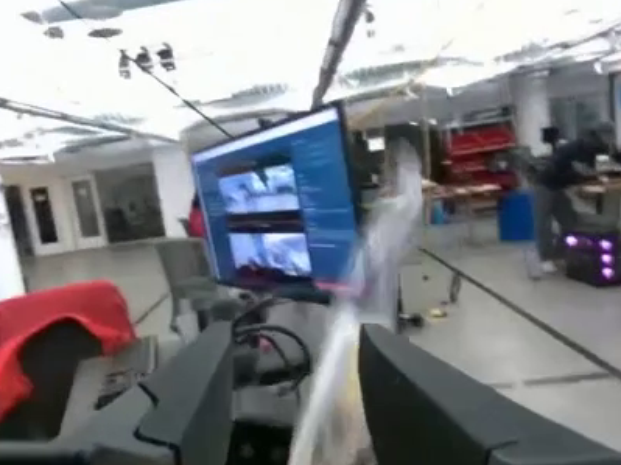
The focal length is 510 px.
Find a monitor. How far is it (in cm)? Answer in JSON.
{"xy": [276, 190], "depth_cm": 119.1}
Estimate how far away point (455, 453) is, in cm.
6.5
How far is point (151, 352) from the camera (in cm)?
147.9
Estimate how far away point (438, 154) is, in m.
5.67
